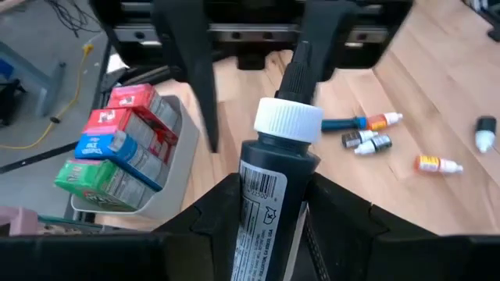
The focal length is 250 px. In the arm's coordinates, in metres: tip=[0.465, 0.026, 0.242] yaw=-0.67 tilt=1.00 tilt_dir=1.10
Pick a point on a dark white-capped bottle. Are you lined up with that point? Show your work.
Dark white-capped bottle: at (275, 183)
Where the gripper would land if lowered vertically: (275, 187)
Error right in the image: about 0.003 m
Error up in the image: about -0.007 m
Image right, in the arm's axes = (cos(yaw), sin(yaw)) = (cos(-0.67), sin(-0.67)) = (0.784, -0.621)
Image up, in the arm's axes = (-sin(yaw), cos(yaw)) = (0.621, 0.784)
Move = error right * image right + error up * image up = 0.003 * (0.784, -0.621) + (-0.007) * (0.621, 0.784) = (-0.002, -0.007) m
Target = tip + move = (0.465, 0.026) + (-0.002, -0.007) = (0.463, 0.019) m
Length of the move = sqrt((-0.002)^2 + (-0.007)^2) = 0.007 m
Lined up (within 0.02 m)? 0.007 < 0.02, so yes
